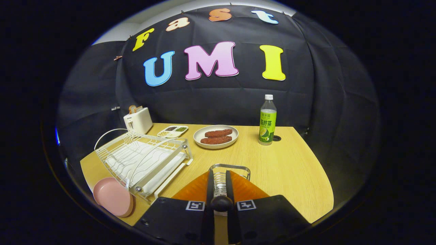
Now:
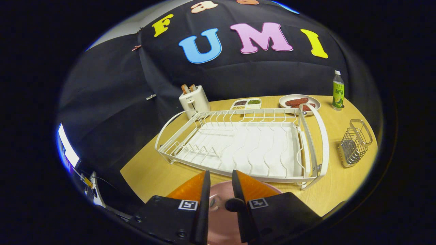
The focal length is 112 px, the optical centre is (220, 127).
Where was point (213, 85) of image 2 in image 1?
[160, 108]
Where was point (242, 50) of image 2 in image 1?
[187, 76]
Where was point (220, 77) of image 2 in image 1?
[165, 101]
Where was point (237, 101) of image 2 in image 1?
[170, 127]
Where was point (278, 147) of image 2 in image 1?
hidden
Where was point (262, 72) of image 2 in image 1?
[200, 99]
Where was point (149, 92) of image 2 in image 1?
[115, 104]
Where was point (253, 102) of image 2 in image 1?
[180, 129]
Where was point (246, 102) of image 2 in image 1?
[175, 128]
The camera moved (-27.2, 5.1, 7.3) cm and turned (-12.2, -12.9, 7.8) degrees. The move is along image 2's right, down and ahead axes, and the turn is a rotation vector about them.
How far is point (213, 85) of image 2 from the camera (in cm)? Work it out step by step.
Match in image 1: (160, 108)
Lens distortion: too large to triangulate
Depth ≈ 73.8 cm
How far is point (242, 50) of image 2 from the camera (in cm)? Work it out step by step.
Match in image 1: (187, 76)
Lens distortion: too large to triangulate
Depth ≈ 51.6 cm
